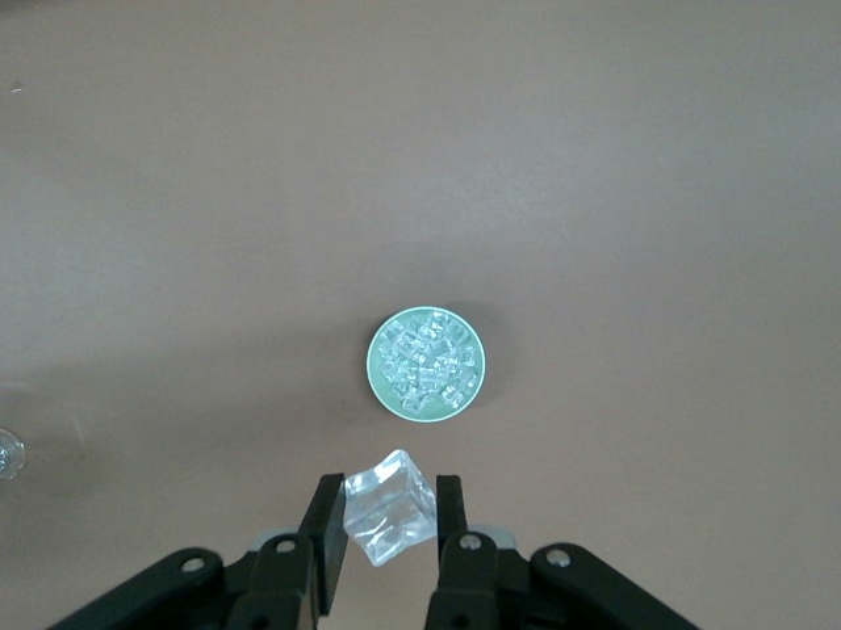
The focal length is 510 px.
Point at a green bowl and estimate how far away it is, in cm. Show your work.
Pixel: (436, 412)
Opposite edges: (367, 364), (484, 364)
Apparent size = 484 − 367 = 117 px
Physical size ≈ 13.4 cm
Distance = focal length × physical size / apparent size = 510 × 13.4 / 117 = 58.4 cm
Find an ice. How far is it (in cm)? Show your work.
Pixel: (389, 508)
Opposite edges: (367, 470), (408, 546)
Apparent size = √((408 − 367)² + (546 − 470)²) = 86 px
Physical size ≈ 2.8 cm
Distance = focal length × physical size / apparent size = 510 × 2.8 / 86 = 16.6 cm
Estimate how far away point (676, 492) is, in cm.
65.3
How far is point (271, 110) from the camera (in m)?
0.594
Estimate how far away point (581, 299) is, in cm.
62.1
